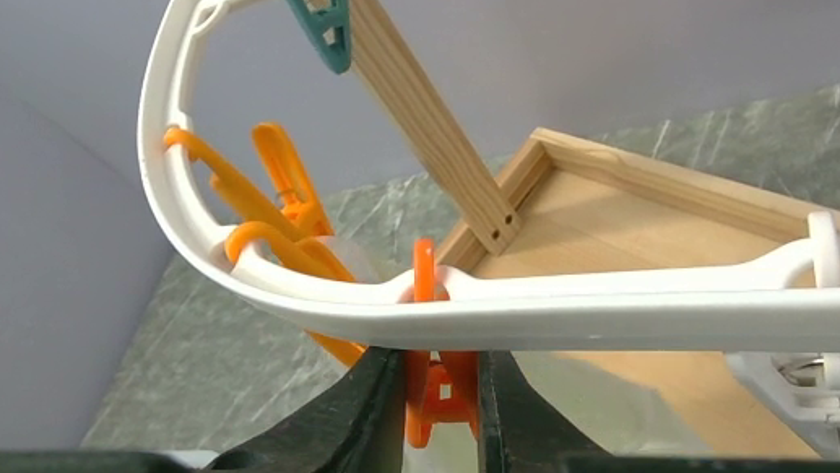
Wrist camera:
How far the fingers are from the orange clip at pixel [455, 373] in centimeters? Roughly is fine.
Answer: 4 cm
